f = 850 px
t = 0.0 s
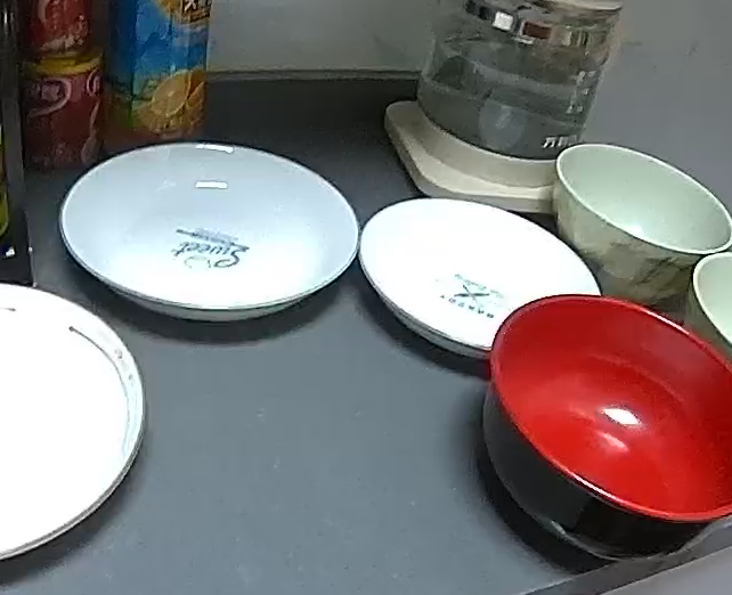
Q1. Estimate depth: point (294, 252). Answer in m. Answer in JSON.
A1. {"result_m": 0.593}

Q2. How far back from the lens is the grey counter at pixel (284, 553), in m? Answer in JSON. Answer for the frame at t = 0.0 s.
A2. {"result_m": 0.404}

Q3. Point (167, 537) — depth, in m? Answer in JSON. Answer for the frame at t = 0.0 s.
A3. {"result_m": 0.397}

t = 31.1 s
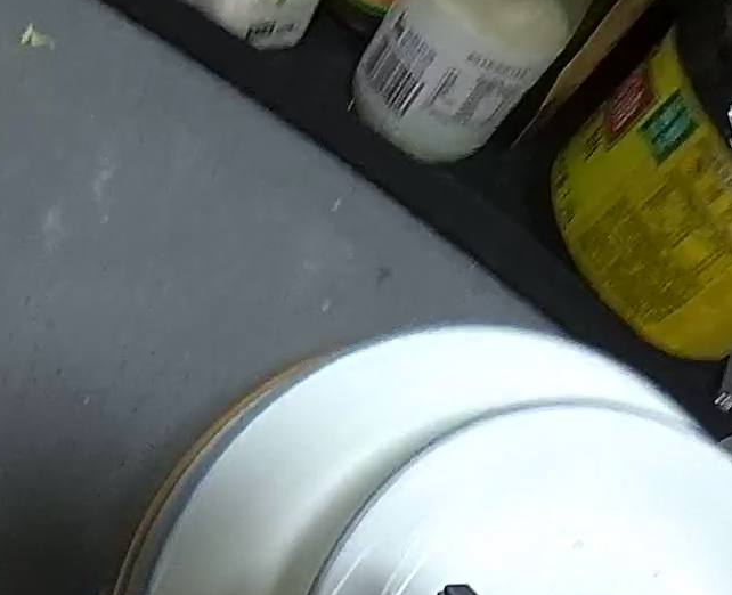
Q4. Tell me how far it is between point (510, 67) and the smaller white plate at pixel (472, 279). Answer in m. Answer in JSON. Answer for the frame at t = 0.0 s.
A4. {"result_m": 0.173}

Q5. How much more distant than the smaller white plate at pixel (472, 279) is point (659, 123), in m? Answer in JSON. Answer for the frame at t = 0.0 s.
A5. {"result_m": 0.360}

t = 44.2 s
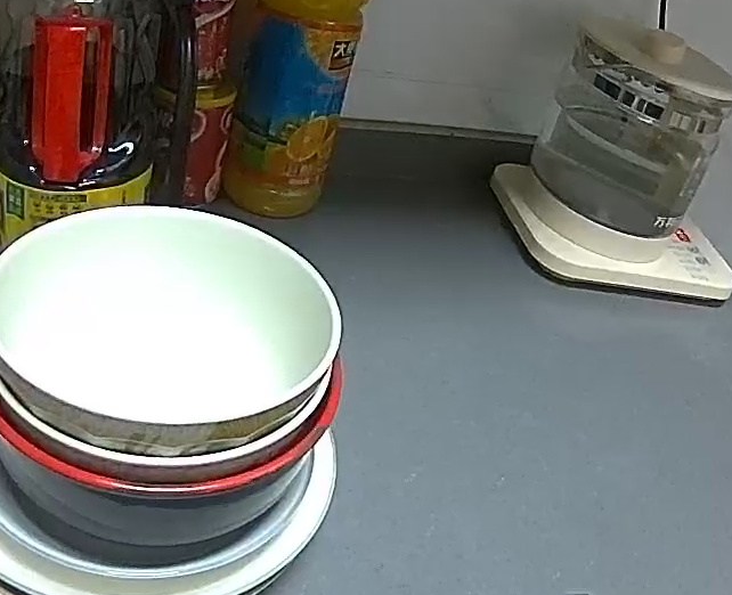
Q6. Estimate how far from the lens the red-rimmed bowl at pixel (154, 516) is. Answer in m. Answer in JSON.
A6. {"result_m": 0.324}

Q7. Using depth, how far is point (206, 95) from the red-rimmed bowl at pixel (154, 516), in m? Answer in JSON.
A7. {"result_m": 0.370}

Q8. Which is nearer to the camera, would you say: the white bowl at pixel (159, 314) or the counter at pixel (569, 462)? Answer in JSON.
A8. {"result": "white bowl"}

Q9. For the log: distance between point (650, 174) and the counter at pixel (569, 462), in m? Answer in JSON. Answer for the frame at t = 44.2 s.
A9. {"result_m": 0.265}

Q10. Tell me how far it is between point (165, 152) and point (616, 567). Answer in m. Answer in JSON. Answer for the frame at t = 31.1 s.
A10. {"result_m": 0.187}

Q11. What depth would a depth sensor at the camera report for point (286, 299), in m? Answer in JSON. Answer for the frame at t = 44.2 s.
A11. {"result_m": 0.396}

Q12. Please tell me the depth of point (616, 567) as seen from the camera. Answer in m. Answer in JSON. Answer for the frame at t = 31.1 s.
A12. {"result_m": 0.207}

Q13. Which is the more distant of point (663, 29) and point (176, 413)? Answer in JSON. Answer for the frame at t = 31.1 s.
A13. {"result": "point (663, 29)"}

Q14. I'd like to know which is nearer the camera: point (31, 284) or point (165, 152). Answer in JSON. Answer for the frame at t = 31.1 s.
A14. {"result": "point (31, 284)"}

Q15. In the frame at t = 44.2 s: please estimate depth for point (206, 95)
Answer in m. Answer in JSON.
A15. {"result_m": 0.607}

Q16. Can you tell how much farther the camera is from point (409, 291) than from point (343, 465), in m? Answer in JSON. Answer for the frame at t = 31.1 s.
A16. {"result_m": 0.094}

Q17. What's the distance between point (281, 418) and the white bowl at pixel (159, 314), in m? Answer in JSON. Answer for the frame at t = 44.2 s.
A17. {"result_m": 0.110}

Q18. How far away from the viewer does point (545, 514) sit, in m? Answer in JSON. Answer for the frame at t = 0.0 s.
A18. {"result_m": 0.410}

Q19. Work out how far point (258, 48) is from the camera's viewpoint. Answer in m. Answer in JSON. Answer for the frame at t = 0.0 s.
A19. {"result_m": 0.732}

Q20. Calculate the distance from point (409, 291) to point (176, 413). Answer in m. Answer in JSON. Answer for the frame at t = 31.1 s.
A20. {"result_m": 0.091}

